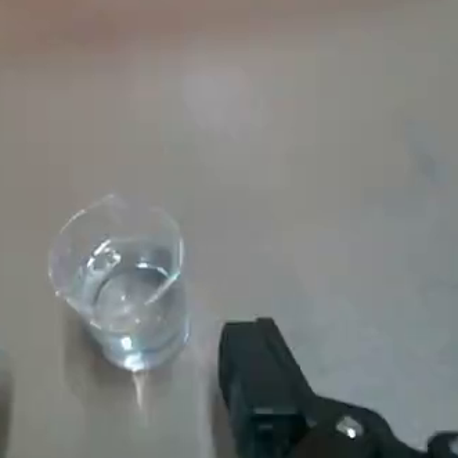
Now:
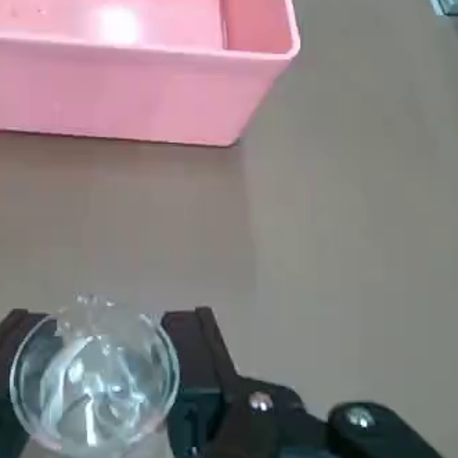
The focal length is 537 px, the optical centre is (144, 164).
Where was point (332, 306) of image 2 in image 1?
out of view
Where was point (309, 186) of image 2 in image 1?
out of view
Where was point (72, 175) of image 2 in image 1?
out of view
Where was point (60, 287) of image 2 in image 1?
[224, 37]
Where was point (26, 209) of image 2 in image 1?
out of view
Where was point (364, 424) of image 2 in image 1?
on the gripper
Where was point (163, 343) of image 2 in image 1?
moved
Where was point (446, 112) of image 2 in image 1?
out of view
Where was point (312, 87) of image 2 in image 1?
out of view
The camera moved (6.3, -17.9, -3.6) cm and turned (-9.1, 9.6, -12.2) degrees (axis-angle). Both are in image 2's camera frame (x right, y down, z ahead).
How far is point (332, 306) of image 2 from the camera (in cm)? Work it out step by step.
In image 1: out of view, so can't triangulate
Depth ≈ 32.5 cm
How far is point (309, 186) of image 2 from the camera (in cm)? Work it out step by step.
In image 1: out of view, so can't triangulate
Depth ≈ 36.9 cm
